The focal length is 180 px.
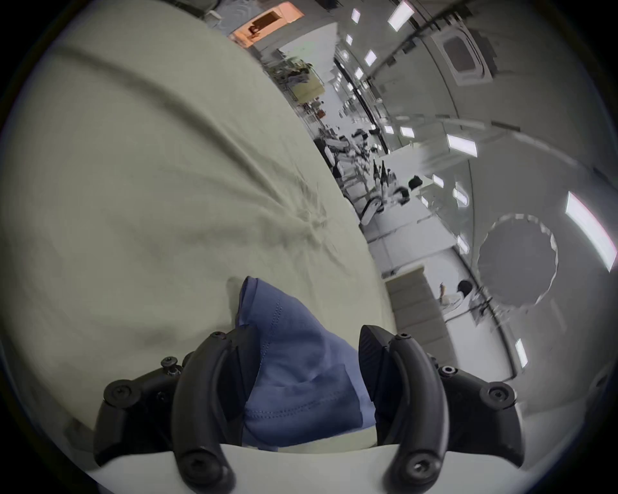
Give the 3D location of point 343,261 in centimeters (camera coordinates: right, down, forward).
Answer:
(7.9, 3.1, 41.3)

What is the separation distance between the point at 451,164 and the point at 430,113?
237.1 centimetres

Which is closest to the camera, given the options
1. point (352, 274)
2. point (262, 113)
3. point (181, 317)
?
point (181, 317)

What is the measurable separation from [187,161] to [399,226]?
4.039 m

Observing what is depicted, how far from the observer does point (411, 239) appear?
10.178 ft

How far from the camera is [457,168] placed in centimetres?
555.1

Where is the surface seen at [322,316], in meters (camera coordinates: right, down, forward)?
(0.017, 0.087, 0.219)

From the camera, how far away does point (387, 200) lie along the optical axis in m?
2.467

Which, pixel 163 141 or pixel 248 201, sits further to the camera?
pixel 248 201

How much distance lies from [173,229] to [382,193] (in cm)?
270.8

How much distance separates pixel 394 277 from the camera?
144.1cm

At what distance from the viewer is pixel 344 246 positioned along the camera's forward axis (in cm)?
49.4

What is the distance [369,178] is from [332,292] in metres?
4.099

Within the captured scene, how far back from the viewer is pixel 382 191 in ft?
7.889

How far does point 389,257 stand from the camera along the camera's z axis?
3.140 m

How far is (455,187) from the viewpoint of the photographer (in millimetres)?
6302

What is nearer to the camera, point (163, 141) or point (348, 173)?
point (163, 141)

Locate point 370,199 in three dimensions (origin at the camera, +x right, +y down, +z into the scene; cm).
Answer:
(97.3, -75.9, 272.1)

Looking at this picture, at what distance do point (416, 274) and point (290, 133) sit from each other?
138.6 cm

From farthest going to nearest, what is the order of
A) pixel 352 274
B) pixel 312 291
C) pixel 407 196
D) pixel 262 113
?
pixel 407 196
pixel 352 274
pixel 262 113
pixel 312 291

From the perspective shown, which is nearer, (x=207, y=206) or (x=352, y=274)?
(x=207, y=206)

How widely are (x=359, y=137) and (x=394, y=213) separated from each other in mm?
1928

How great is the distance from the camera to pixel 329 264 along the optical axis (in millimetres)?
313
